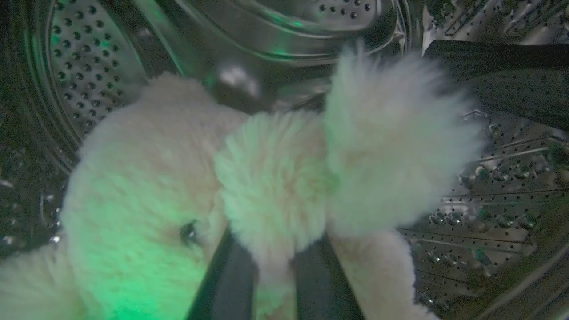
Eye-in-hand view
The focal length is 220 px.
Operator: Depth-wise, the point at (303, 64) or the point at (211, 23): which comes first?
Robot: The point at (211, 23) is closer.
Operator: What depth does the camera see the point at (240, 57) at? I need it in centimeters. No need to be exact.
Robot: That's 29cm.
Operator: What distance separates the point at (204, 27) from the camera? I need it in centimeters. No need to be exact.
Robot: 27cm.
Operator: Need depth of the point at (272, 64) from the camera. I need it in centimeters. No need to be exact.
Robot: Its depth is about 30cm.
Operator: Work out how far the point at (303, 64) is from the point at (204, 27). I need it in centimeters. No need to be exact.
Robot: Roughly 14cm.
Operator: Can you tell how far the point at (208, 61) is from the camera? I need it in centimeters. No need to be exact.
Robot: Approximately 28cm.
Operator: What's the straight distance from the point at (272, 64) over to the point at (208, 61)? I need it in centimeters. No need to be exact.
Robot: Straight line: 9cm.
